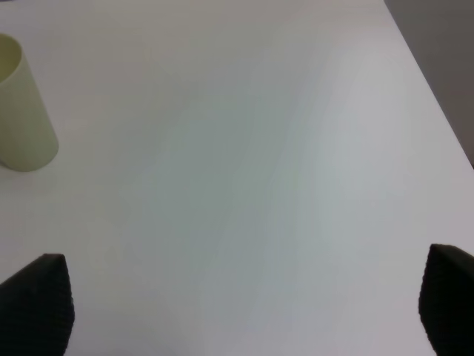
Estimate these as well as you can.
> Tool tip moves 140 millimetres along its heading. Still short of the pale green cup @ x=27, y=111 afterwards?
yes
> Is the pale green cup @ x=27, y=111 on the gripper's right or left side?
left
